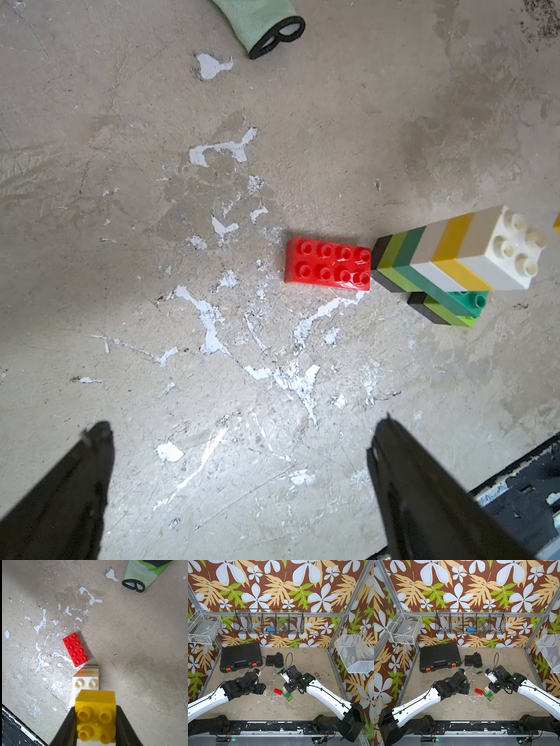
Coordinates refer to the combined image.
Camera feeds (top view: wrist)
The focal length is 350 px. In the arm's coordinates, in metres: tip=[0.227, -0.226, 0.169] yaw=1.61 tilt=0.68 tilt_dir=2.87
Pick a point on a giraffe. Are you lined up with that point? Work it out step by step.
Giraffe: at (456, 258)
Spot straight below the gripper: (198, 361)
Error right in the picture ≈ 0.135 m
Error up in the picture ≈ 0.060 m
Picture right, in the arm's axes = (cos(yaw), sin(yaw)) = (cos(1.61), sin(1.61)) = (-0.039, 0.999)
Picture up, in the arm's axes = (-sin(yaw), cos(yaw)) = (-0.999, -0.039)
Move = error right × picture right + error up × picture up = 0.135 × (-0.039, 0.999) + 0.060 × (-0.999, -0.039) = (-0.065, 0.133) m
New position = tip + move = (0.227, -0.226) + (-0.065, 0.133) = (0.162, -0.093) m
Distance to move = √((-0.065)² + 0.133²) = 0.148 m
Lined up (within 0.02 m)? 0.148 ≥ 0.02, so no
